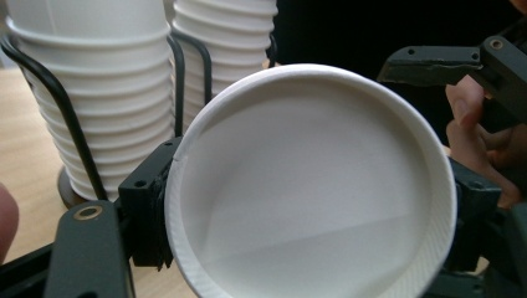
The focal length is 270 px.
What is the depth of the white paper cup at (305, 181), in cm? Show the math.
Physical size: about 7.6 cm
Endpoints: (168, 181), (453, 181)
Size in pixels = 453 - 168 = 285 px
Distance from the camera = focal length * physical size / size in pixels = 270 * 7.6 / 285 = 7.2 cm
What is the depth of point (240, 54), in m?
0.224
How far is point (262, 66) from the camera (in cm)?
25.3
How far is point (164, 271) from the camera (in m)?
0.192
